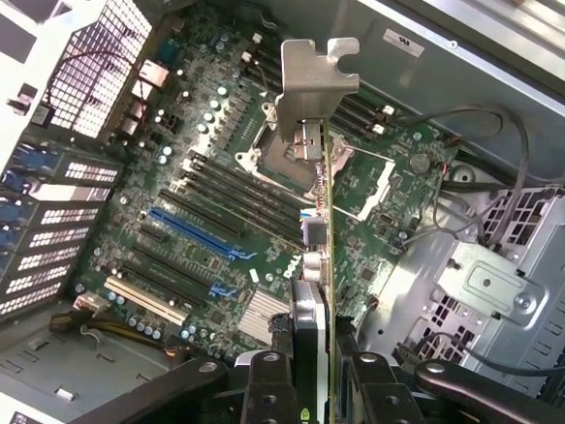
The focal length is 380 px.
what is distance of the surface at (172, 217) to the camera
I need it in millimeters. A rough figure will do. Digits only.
381

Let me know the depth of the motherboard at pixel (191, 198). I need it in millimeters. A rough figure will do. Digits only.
381

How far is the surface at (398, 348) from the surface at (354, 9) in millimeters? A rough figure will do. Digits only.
277

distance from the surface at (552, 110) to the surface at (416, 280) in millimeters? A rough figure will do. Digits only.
214

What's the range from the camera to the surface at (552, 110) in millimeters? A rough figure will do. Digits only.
238

